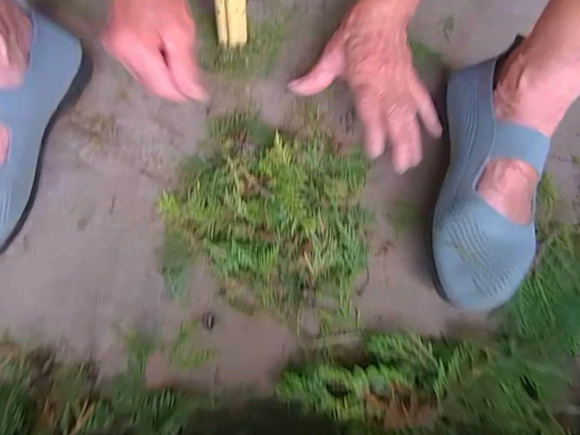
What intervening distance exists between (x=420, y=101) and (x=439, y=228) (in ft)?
0.432

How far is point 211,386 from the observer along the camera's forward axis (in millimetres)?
291

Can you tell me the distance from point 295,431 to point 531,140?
0.927 ft

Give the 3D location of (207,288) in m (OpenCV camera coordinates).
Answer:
(-0.070, 0.061, 0.329)

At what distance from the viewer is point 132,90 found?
0.403m

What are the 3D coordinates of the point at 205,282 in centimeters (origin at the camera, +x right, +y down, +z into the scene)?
(-7.3, 5.6, 33.0)

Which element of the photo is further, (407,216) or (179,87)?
(407,216)

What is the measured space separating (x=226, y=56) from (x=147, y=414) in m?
0.344

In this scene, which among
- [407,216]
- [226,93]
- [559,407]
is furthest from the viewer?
[226,93]

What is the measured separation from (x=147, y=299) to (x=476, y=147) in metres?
0.301

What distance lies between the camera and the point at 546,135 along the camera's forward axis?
0.292 m

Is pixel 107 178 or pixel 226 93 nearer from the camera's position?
pixel 107 178

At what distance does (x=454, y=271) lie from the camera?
0.934 feet

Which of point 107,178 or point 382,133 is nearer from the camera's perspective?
point 382,133

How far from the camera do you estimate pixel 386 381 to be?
28.2 cm

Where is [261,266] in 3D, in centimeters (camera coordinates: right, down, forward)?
(-2.4, 4.1, 32.1)

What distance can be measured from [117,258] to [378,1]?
0.321 m

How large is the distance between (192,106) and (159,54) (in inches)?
3.67

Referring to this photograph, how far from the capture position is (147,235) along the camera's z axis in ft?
1.127

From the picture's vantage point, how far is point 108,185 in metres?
0.356

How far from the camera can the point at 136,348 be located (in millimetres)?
304

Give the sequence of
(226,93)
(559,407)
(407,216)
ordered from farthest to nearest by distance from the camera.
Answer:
1. (226,93)
2. (407,216)
3. (559,407)

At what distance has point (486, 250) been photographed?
285 mm
